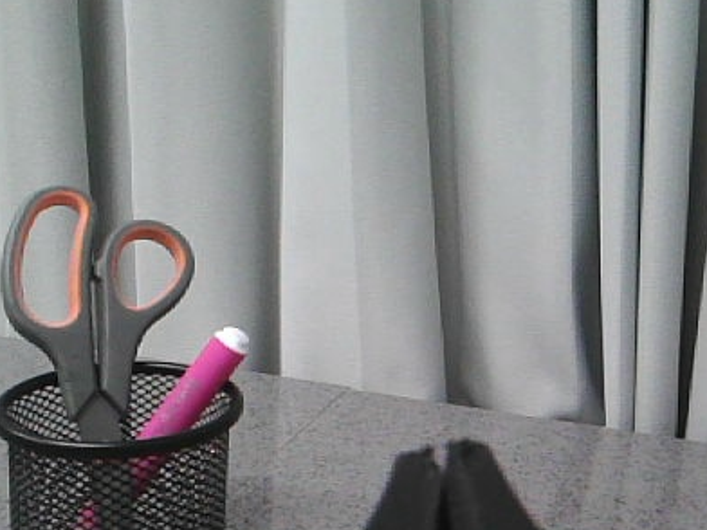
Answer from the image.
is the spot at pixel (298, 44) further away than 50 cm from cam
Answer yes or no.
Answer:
Yes.
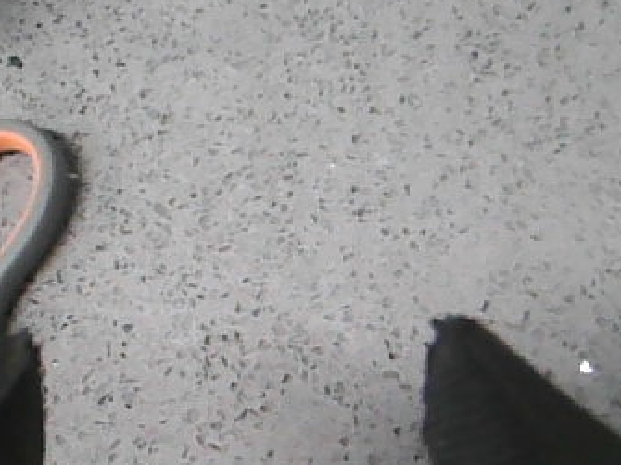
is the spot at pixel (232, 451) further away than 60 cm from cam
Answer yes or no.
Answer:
No.
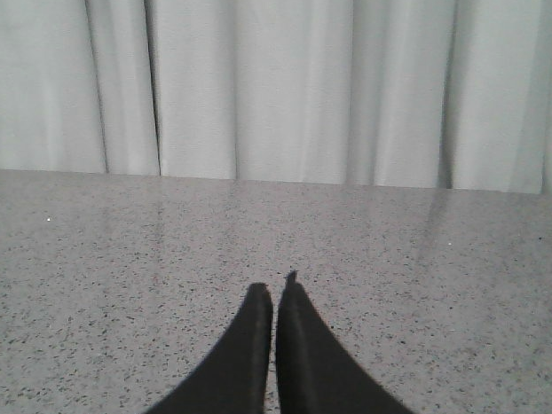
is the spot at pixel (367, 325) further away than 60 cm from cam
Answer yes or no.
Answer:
No.
